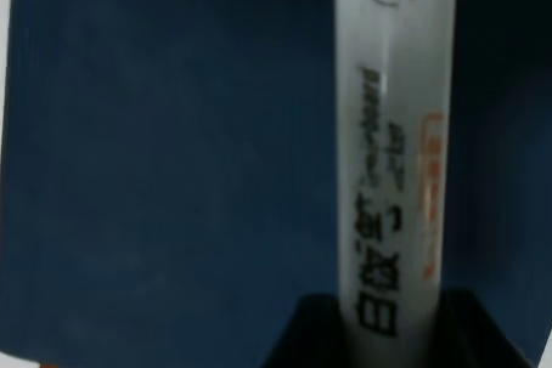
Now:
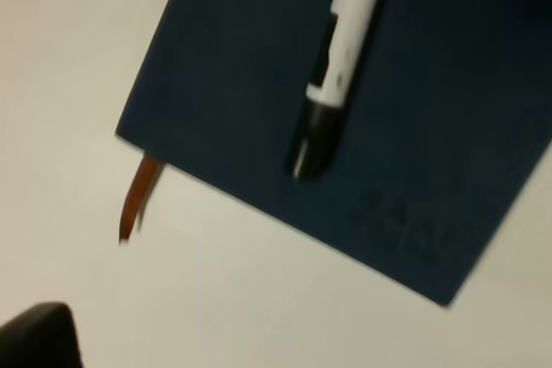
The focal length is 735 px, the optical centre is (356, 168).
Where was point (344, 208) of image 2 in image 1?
hidden
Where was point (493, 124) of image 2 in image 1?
[499, 206]
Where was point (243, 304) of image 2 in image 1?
out of view
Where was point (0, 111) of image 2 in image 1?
out of view
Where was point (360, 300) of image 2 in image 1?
out of view
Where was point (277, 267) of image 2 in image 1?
out of view
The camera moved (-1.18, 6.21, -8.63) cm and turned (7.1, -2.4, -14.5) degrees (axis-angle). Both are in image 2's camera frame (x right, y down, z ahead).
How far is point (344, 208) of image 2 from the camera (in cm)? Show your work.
Same point in image 1: hidden, so can't triangulate
Estimated depth ~ 29.8 cm
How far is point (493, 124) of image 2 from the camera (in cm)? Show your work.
Same point in image 1: (499, 206)
Lens distortion: small
With the camera's turn undone = (499, 206) rotated by (-7.1, 2.4, 14.5) degrees = (508, 338)
Parallax in y = 338 - 124 = 214 px
Pixels from centre = 338 - 168 = 170 px
Depth = (focal length * move down - pixels from centre * move ahead) / parallax = (735 * 6.21 - 170 * (-8.63)) / 214 = (4564.35 - (-1467.1)) / 214 = 6031.45 / 214 = 28.2 cm
